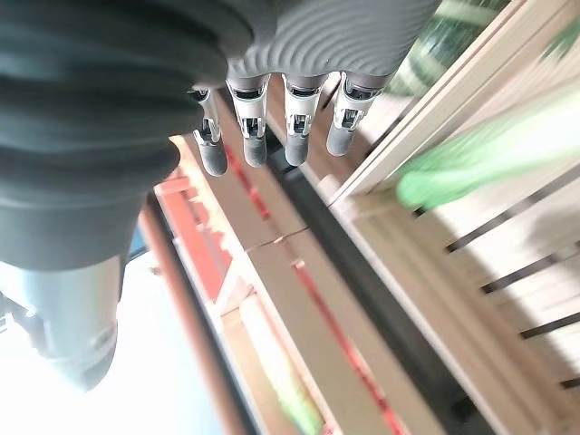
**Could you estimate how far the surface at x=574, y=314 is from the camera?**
About 38.2cm

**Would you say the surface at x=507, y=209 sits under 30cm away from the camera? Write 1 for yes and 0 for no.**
0

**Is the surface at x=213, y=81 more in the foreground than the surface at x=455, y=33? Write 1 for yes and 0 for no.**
1

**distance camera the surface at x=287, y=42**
About 7.7cm

